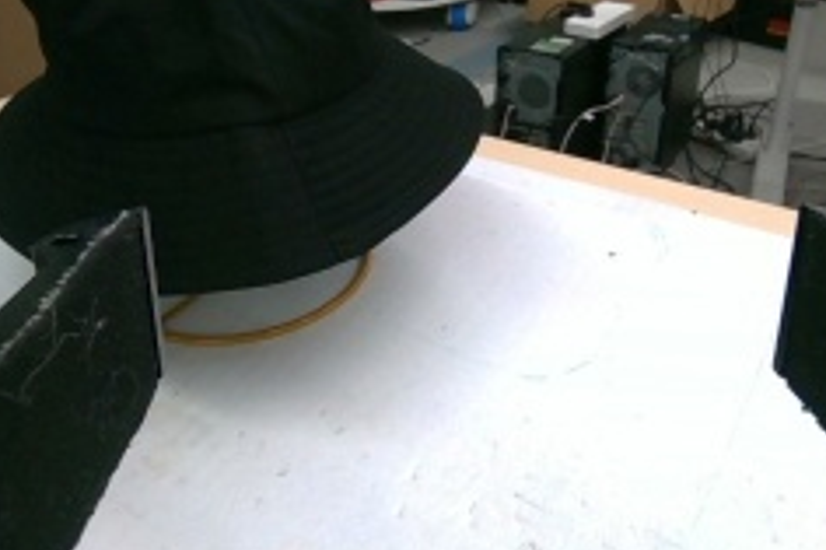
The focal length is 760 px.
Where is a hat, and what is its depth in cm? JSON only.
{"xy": [232, 110], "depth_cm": 31.6}
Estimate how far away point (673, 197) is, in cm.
50.9
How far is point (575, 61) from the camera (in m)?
1.731
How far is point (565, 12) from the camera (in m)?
1.868
